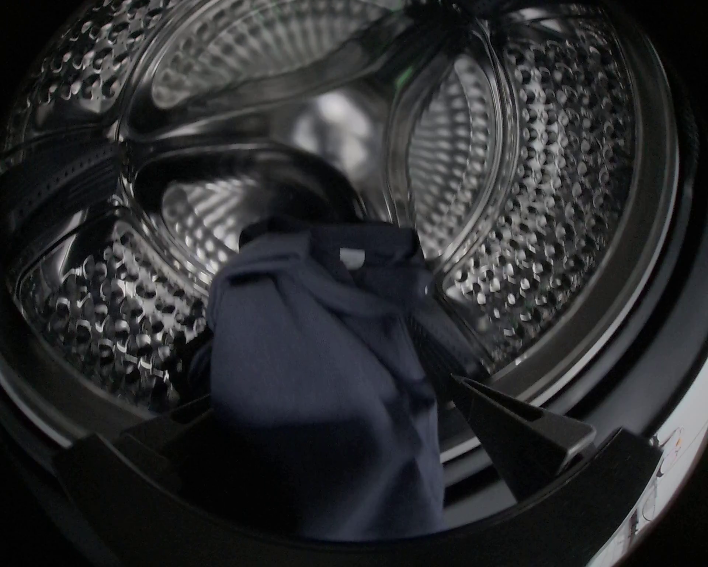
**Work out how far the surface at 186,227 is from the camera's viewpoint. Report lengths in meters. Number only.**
0.174

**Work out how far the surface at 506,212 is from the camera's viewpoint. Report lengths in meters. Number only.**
0.226

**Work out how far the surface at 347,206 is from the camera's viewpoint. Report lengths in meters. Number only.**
0.195

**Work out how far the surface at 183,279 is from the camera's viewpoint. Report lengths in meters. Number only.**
0.191

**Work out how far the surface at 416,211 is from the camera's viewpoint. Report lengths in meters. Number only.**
0.221

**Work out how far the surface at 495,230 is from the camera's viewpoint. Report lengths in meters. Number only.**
0.239

